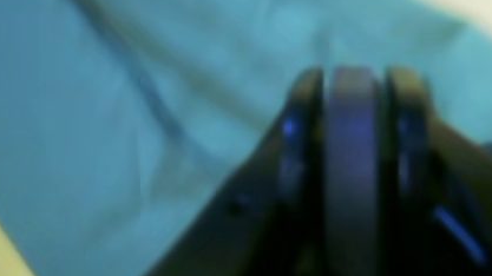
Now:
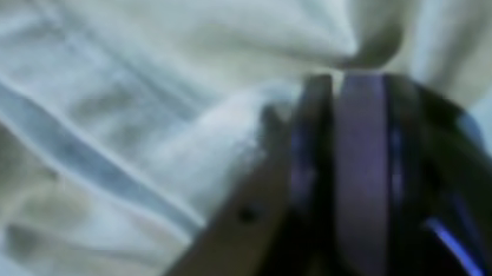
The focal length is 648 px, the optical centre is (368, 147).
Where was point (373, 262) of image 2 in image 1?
moved
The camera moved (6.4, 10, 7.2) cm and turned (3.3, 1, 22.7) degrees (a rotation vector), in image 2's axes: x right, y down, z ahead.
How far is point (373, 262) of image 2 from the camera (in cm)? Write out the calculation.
Match in image 1: it moved, so can't triangulate
Depth ≈ 9.3 cm
